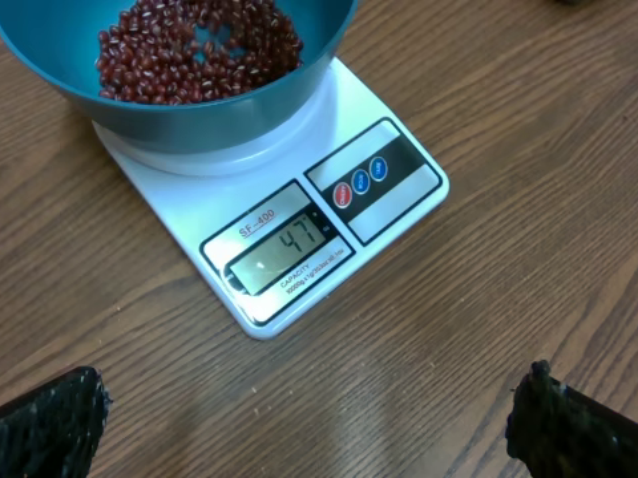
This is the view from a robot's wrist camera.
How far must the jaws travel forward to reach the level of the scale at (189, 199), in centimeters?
15.4 cm along the approach axis.
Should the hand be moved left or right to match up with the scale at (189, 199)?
Hmm, left.
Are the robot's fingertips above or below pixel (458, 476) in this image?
The robot's fingertips appear above pixel (458, 476) in the image.
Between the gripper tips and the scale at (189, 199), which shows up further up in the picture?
The scale at (189, 199) is further up in the picture.
